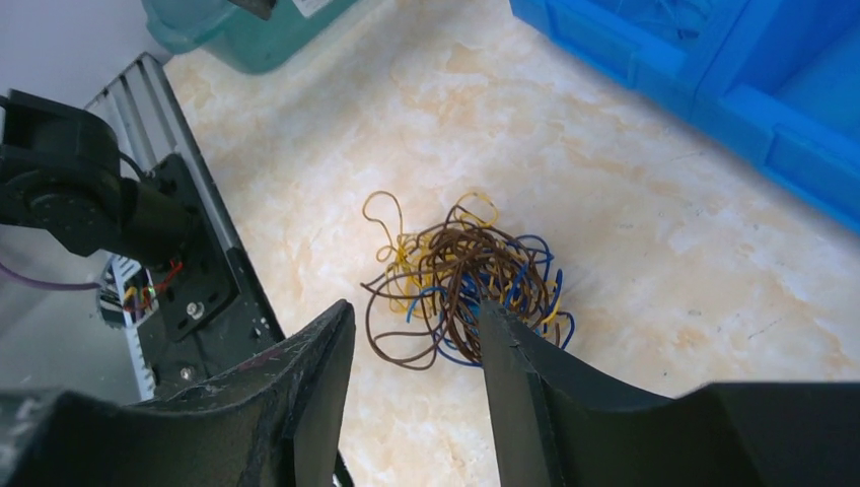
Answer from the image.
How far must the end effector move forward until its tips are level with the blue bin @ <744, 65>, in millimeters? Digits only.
110
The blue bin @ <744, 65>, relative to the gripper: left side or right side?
right
